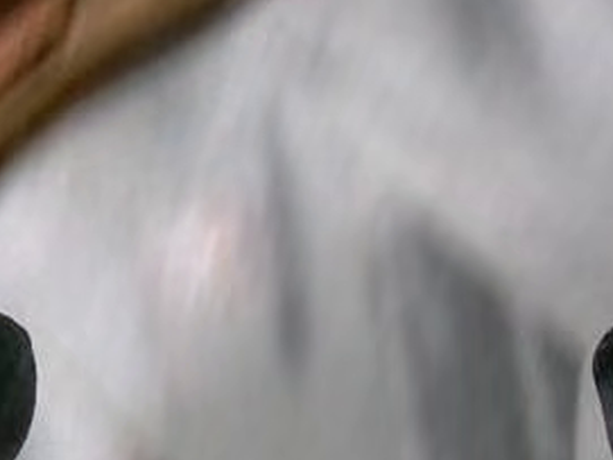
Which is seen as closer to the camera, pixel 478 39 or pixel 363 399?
pixel 363 399

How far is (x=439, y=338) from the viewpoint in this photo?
0.786 meters

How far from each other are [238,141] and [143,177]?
91 mm

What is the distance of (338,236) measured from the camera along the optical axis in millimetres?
796

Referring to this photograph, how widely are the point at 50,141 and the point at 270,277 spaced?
0.712ft

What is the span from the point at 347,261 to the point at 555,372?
0.203 meters

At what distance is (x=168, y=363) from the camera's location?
2.372 ft

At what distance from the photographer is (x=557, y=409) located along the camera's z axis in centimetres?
79.1

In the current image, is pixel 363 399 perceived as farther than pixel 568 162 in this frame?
No

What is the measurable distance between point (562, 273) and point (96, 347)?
16.42 inches

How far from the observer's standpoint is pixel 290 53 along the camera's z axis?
850 millimetres

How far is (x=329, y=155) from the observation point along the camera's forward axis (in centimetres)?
82.2

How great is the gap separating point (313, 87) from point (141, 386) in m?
0.314

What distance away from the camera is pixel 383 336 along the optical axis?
77.5cm

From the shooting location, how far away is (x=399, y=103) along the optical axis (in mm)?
857

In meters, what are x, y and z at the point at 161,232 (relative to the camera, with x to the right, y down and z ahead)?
(-0.121, 0.002, 0.759)

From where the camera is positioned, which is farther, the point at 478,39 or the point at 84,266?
the point at 478,39

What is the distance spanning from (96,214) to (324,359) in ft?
0.732

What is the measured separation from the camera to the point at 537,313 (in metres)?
0.819

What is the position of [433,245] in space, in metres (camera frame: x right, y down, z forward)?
(0.110, 0.015, 0.815)

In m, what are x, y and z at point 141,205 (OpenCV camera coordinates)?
(-0.138, -0.020, 0.763)
